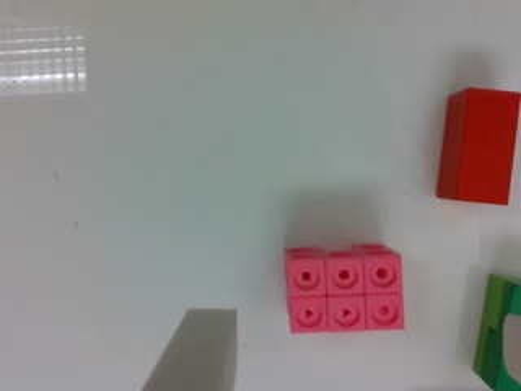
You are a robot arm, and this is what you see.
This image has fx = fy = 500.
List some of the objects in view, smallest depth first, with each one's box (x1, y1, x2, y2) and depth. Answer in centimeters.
1. pink linking cube block: [352, 244, 402, 293], 25.8 cm
2. pink linking cube block: [285, 248, 326, 297], 25.9 cm
3. pink linking cube block: [326, 251, 365, 295], 26.0 cm
4. pink linking cube block: [327, 295, 366, 332], 26.1 cm
5. pink linking cube block: [288, 297, 327, 334], 26.1 cm
6. pink linking cube block: [366, 293, 405, 331], 26.3 cm
7. red rectangular block: [436, 88, 521, 205], 26.3 cm
8. green block: [474, 274, 521, 391], 28.5 cm

